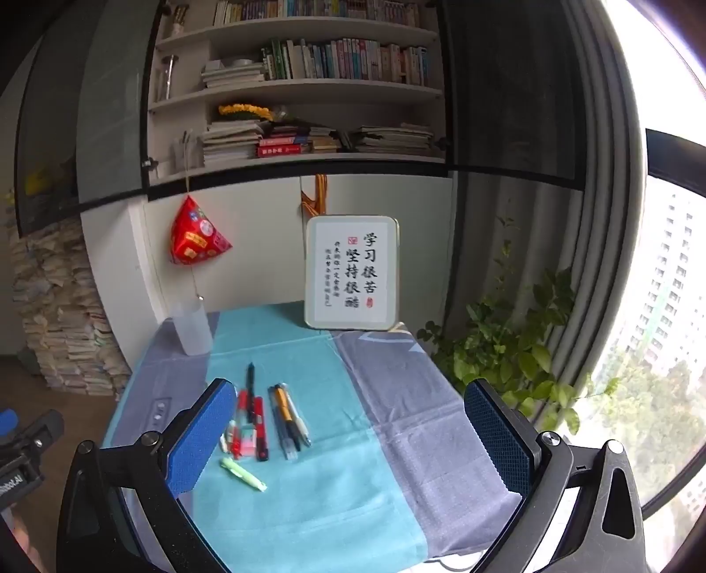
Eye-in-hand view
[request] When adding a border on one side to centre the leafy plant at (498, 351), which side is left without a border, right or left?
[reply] left
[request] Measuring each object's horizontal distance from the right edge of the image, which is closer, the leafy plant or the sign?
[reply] the leafy plant
